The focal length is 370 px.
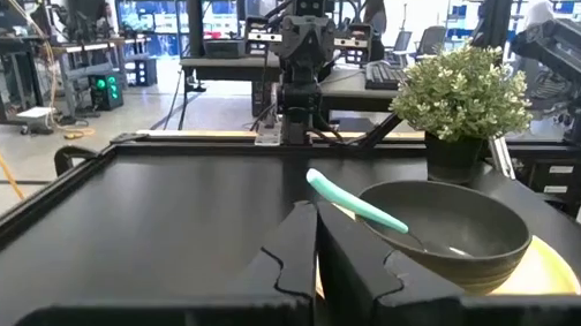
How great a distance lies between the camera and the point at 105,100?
15.282 ft

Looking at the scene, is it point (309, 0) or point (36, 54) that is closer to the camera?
point (309, 0)

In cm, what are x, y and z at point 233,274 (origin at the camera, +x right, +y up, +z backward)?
(-6.0, -11.7, -39.0)

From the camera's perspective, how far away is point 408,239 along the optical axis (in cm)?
38.1

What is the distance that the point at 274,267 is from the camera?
2.66 inches

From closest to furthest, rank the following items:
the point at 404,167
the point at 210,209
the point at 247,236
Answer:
the point at 247,236, the point at 210,209, the point at 404,167

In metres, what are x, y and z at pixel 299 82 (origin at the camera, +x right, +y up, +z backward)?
(0.016, 0.149, -0.690)

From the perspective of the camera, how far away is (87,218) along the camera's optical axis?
1.643 ft

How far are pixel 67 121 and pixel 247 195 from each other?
4.397 meters

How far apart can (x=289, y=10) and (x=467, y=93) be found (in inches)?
11.22

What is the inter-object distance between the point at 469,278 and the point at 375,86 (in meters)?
0.886

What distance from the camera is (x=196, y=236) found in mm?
461

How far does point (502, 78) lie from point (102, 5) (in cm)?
518.5

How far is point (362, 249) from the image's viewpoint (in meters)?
0.075

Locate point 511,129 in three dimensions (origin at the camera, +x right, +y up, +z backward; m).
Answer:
(0.307, 0.047, -0.521)

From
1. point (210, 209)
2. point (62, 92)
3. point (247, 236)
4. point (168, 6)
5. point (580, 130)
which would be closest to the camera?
point (247, 236)

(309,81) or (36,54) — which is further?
(36,54)

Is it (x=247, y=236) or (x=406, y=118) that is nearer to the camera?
(x=247, y=236)

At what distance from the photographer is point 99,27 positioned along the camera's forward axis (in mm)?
4588

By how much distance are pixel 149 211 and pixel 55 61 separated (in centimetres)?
450.5

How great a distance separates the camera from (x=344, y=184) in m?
0.609

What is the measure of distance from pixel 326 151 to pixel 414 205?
35.3 centimetres

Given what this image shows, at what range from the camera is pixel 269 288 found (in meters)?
0.061
